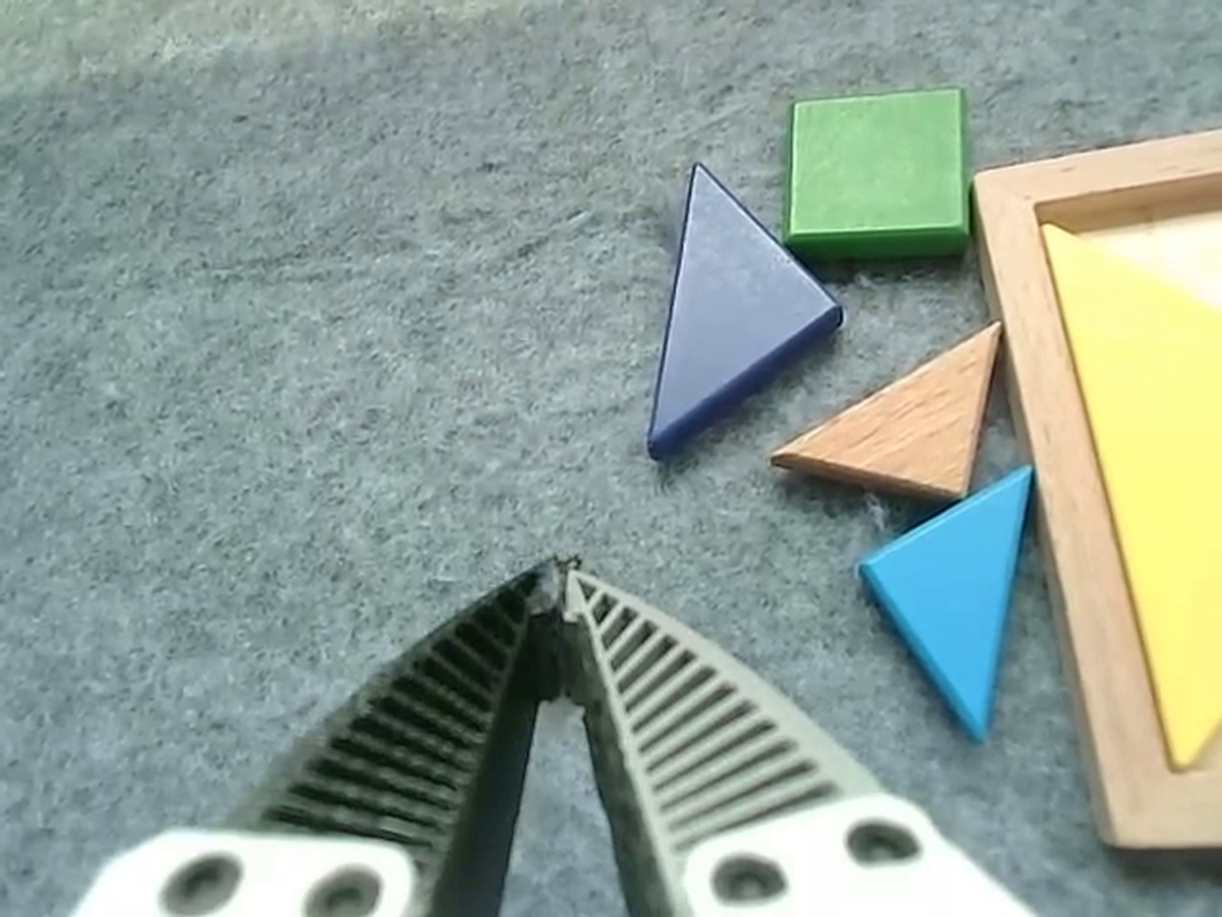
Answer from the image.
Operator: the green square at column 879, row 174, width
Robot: 3.3 cm.
